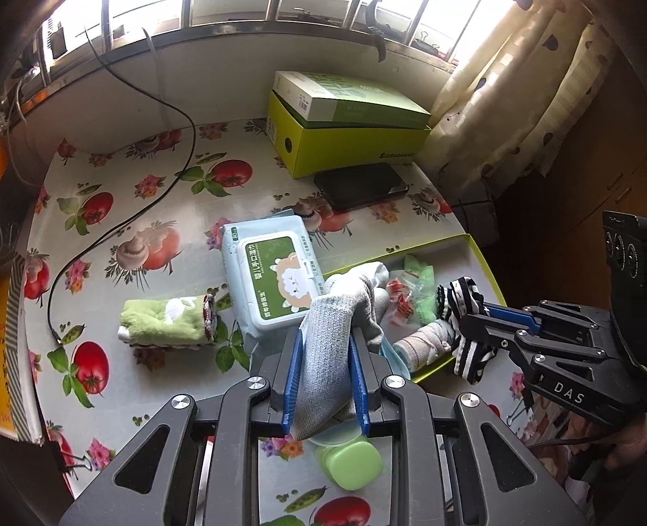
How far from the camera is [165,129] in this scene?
352mm

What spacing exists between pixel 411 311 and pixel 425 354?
0.06 m

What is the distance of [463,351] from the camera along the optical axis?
0.518 feet

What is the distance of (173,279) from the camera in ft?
0.88

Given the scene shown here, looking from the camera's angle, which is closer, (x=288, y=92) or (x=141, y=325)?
(x=141, y=325)

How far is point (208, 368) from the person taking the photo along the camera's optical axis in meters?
0.24

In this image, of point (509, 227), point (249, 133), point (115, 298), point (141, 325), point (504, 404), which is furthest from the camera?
point (509, 227)

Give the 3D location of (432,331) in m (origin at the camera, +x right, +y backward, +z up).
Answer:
(0.129, -0.264, -0.070)

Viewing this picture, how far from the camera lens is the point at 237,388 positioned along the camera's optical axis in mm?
75

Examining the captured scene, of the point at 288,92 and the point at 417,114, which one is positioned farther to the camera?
the point at 417,114

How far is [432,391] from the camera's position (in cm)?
27.7

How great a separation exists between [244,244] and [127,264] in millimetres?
185

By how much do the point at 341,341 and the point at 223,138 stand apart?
17.69 inches

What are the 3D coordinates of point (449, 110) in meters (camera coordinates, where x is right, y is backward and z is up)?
(0.281, -0.408, 0.354)

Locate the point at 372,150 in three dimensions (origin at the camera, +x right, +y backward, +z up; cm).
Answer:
(8.8, -39.2, 21.2)

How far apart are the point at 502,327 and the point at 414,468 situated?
0.13 metres

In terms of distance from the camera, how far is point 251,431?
0.06m

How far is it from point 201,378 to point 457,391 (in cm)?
32.9

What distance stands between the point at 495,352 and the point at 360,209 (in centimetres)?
29.3

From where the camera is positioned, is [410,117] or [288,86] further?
[410,117]

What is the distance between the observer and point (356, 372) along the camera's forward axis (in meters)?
0.09

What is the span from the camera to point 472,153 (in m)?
0.45

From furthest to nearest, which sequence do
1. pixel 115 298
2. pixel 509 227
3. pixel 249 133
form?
pixel 509 227 > pixel 249 133 > pixel 115 298
